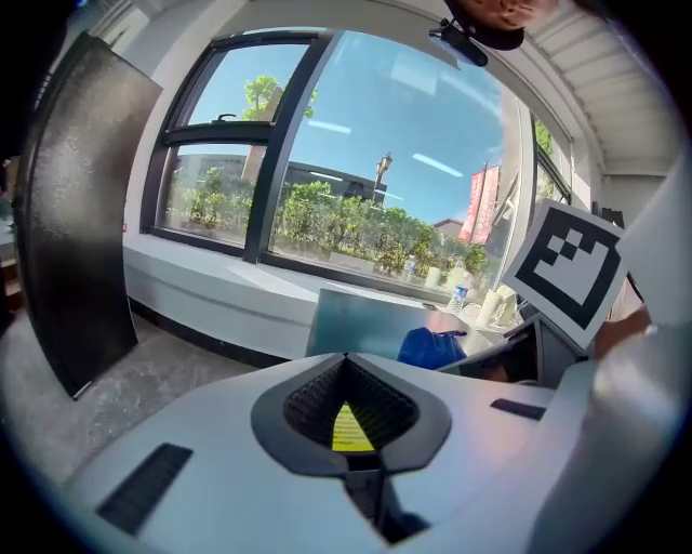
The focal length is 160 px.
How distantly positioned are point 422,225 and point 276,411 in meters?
1.052

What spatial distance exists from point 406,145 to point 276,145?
2.314 feet

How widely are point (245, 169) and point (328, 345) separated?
39.83 inches

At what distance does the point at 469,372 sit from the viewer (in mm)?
90

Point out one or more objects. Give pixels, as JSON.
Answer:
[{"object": "yellow label", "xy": [348, 427]}]

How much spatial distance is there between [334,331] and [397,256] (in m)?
0.801

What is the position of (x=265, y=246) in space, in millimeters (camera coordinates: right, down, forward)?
(-417, -152, 804)

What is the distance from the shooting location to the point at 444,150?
788 millimetres

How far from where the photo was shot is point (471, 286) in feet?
3.492

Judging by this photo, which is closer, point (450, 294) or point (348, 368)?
point (348, 368)

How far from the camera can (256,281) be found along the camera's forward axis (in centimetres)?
56.9

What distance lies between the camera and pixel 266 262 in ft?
2.600

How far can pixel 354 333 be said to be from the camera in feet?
0.834

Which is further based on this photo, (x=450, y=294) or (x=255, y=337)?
(x=450, y=294)

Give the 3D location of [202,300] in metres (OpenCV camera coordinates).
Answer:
(-0.559, 0.099, 0.522)

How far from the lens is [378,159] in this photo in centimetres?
78.6

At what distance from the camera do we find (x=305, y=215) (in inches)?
33.07

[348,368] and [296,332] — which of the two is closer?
[348,368]
